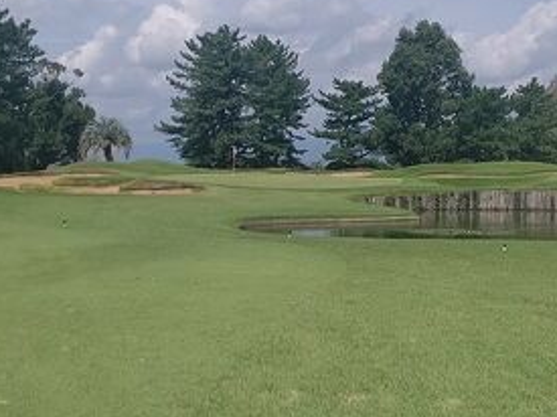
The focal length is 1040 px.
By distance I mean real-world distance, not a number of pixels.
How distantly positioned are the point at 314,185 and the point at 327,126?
3007 centimetres

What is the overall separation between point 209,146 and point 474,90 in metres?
19.8

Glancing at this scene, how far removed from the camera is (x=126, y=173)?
4727 centimetres

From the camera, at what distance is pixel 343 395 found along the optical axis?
747 centimetres

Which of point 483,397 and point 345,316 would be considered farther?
point 345,316

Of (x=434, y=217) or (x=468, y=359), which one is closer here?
(x=468, y=359)

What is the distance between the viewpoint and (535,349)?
888 cm

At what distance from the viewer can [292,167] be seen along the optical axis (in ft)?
243

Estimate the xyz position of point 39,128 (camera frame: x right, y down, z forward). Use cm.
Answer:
(-1738, -590, 7718)

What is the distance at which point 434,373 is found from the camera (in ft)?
26.4

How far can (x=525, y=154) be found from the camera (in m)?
73.3

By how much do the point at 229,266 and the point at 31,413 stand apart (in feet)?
25.9

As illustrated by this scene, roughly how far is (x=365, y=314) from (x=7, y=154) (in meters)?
61.9

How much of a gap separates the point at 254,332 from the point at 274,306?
1.52 metres

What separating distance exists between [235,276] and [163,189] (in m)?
24.6

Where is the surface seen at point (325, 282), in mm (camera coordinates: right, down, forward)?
(597, 929, 13227)

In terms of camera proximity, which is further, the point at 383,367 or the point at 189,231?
the point at 189,231

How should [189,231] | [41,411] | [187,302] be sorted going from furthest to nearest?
1. [189,231]
2. [187,302]
3. [41,411]

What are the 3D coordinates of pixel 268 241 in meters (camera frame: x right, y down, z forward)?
(-0.18, 0.64, 20.37)

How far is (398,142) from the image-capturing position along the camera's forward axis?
7398cm

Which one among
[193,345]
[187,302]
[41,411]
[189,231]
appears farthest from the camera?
[189,231]

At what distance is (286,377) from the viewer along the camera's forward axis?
7.97 meters

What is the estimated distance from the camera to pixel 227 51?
251 ft
